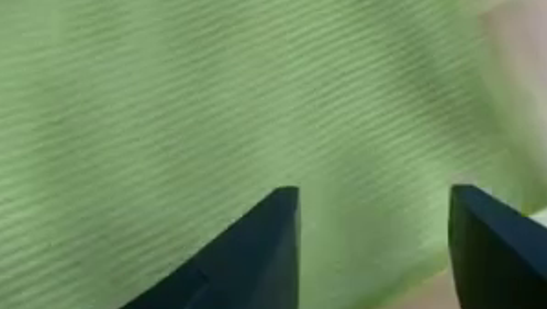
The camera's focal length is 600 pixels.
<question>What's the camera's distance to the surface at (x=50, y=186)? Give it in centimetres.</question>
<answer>Roughly 11.8cm</answer>
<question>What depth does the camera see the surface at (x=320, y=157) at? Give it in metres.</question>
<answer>Roughly 0.139m</answer>
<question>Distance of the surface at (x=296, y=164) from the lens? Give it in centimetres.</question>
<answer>Roughly 13.7cm</answer>
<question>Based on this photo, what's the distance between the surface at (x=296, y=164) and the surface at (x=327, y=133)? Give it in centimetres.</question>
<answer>Roughly 1.1cm</answer>
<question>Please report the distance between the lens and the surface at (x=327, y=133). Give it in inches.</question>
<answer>Roughly 5.6in</answer>
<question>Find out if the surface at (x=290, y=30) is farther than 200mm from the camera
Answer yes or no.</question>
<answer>No</answer>
